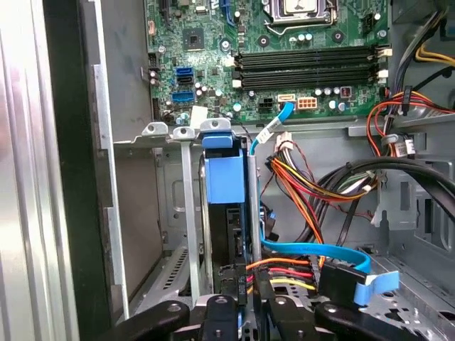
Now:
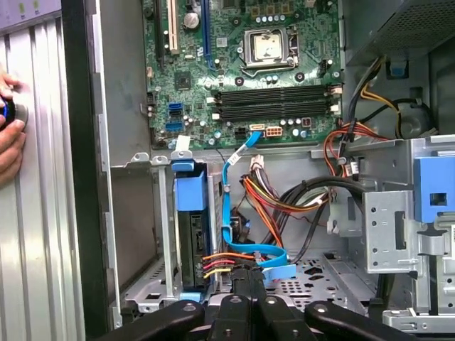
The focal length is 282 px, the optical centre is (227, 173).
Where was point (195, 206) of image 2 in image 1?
[234, 196]
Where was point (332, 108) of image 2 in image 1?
[380, 74]
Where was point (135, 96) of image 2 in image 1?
[134, 57]
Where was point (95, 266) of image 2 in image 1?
[95, 284]
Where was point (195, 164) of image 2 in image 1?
[234, 138]
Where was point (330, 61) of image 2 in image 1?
[377, 16]
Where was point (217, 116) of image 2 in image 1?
[239, 84]
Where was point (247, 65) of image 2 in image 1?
[274, 21]
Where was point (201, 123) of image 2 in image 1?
[217, 93]
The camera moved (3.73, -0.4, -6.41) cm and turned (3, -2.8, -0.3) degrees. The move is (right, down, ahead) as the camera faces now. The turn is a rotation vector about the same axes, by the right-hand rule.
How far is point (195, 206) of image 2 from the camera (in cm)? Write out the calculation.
Same point in image 1: (234, 196)
Lens distortion: small
With the camera's turn undone = (234, 196) rotated by (-3, 2.8, 0.3) degrees = (248, 211)
Shift in x = 248 − 195 = 53 px
Pixels from centre = 248 − 227 = 21 px
Depth = (focal length × move right − pixels from centre × move ahead) / shift = (282 × 3.73 − 21 × (-6.41)) / 53 = (1051.86 − (-134.61)) / 53 = 1186.47 / 53 = 22.4 cm
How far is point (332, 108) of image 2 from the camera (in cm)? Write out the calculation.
Same point in image 1: (380, 74)
Lens distortion: small
With the camera's turn undone = (380, 74) rotated by (-3, 2.8, 0.3) degrees = (396, 89)
Shift in x = 396 − 332 = 64 px
Pixels from centre = 396 − 227 = 169 px
Depth = (focal length × move right − pixels from centre × move ahead) / shift = (282 × 3.73 − 169 × (-6.41)) / 64 = (1051.86 − (-1083.29)) / 64 = 2135.15 / 64 = 33.4 cm
